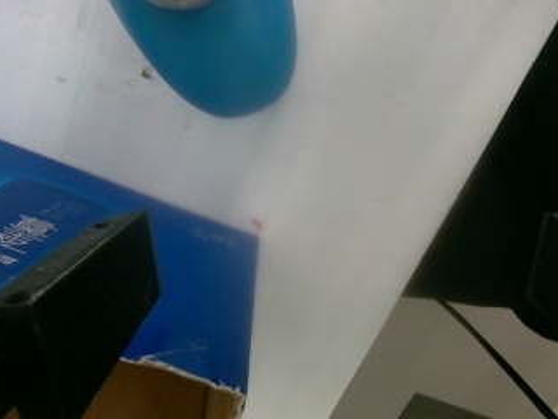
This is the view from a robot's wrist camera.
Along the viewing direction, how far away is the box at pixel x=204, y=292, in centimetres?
21.5 centimetres
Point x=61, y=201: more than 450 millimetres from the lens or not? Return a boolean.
False
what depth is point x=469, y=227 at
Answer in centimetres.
31.5 centimetres
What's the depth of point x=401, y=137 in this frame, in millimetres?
287 millimetres
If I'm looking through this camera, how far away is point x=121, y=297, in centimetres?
8.4 centimetres
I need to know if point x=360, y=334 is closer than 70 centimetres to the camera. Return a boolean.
True
